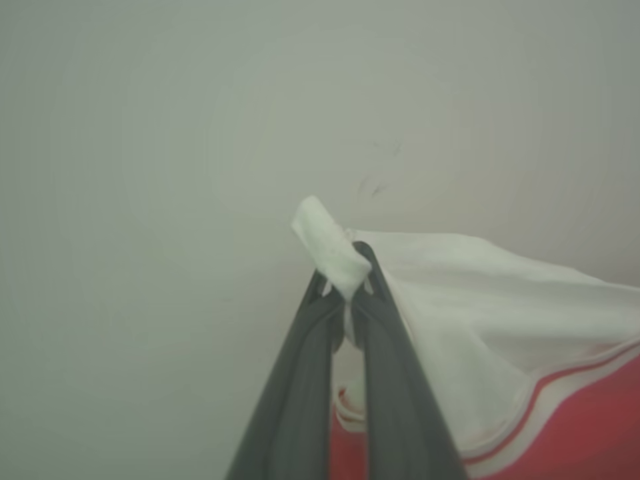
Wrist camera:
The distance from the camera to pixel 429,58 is 22.3 centimeters.
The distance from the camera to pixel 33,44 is 23.2 centimeters.
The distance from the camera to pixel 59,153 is 25.9 centimeters.
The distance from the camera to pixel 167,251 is 28.3 centimeters.
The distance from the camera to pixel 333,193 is 25.7 centimeters.
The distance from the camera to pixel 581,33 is 22.1 centimeters.
